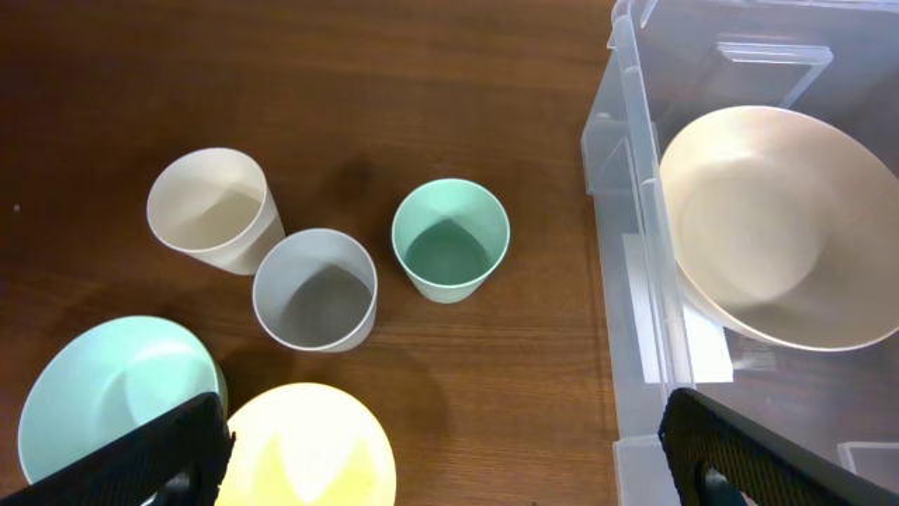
Q1. For a person standing where the camera is and facing the same way, which hand, right or left, is nearer to the container at (707, 56)?
A1. right

Q2. If the image were mirrored left to right before planning, on which side, right or left, would the yellow bowl at (313, 456) appear?
A2. right

